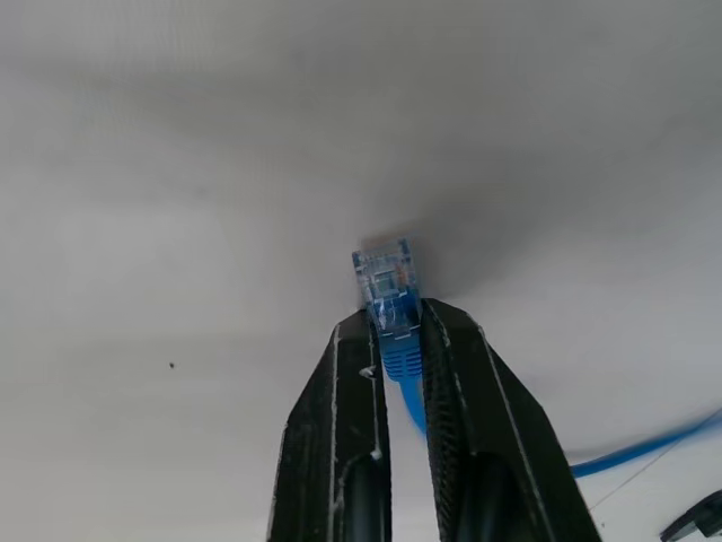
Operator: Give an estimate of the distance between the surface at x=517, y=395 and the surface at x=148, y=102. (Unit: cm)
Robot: 7.4 centimeters.
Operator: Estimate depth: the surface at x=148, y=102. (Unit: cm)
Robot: 7.0 centimeters.
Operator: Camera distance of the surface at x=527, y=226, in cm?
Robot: 9.5 centimeters.
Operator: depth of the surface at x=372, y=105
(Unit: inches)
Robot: 3.0 inches.
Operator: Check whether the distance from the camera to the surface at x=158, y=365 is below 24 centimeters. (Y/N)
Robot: Y.
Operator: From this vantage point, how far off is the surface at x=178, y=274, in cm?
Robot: 9.0 centimeters.
